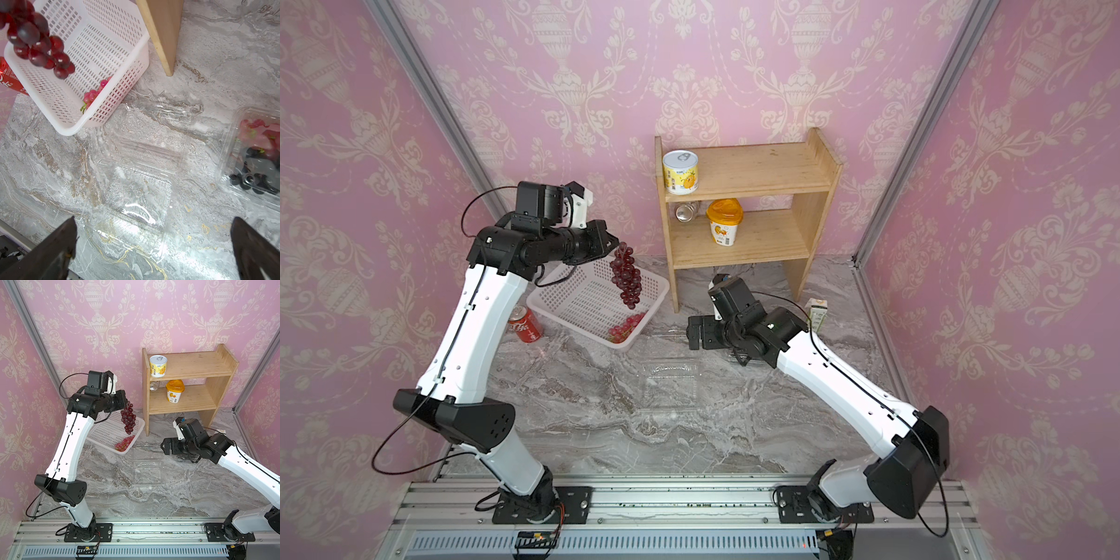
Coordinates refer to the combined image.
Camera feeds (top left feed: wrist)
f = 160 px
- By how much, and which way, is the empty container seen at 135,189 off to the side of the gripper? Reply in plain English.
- Centering the tool tip on the empty container seen at 135,189 calls for a sideways translation of 1.4 in to the left.
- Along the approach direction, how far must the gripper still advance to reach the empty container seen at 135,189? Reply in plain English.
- The approach depth from the fingertips to the empty container seen at 135,189 is about 7.7 in.
